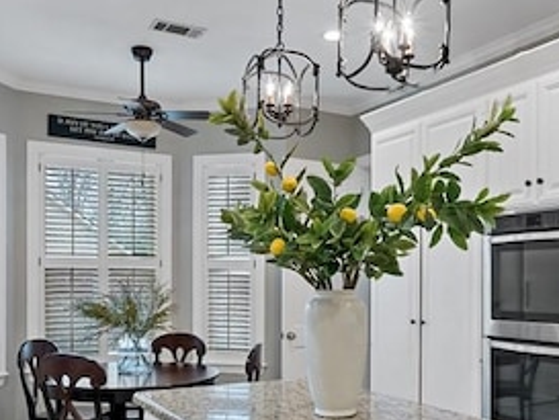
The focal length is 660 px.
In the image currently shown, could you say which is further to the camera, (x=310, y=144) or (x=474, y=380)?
(x=310, y=144)

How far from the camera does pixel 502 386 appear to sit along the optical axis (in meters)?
3.33

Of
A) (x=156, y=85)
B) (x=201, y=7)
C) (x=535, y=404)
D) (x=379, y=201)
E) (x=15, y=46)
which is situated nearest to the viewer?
(x=379, y=201)

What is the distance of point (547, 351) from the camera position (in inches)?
122

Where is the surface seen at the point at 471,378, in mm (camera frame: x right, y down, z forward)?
(1052, 918, 3509)

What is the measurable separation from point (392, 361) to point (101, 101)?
10.9ft

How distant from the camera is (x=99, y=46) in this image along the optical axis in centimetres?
461

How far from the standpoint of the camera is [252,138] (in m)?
2.11

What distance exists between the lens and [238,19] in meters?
4.11

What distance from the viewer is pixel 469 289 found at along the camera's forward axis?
358 centimetres

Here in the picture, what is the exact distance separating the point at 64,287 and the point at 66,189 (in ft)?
2.65

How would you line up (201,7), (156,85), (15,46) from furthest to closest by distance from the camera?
(156,85) > (15,46) > (201,7)

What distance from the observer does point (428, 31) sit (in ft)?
13.7

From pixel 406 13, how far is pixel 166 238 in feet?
13.5

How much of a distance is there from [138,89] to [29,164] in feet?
3.49

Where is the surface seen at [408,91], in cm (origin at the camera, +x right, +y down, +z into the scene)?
(101, -91, 524)

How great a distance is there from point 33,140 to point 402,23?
422 cm

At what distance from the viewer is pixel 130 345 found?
4.57 m

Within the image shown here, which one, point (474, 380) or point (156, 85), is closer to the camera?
point (474, 380)

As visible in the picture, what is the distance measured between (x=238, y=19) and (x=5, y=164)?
2297mm

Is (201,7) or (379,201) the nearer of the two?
(379,201)

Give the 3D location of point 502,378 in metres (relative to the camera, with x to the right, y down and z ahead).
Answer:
(1.16, 0.87, 3.33)

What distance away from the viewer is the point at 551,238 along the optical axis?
10.3 ft
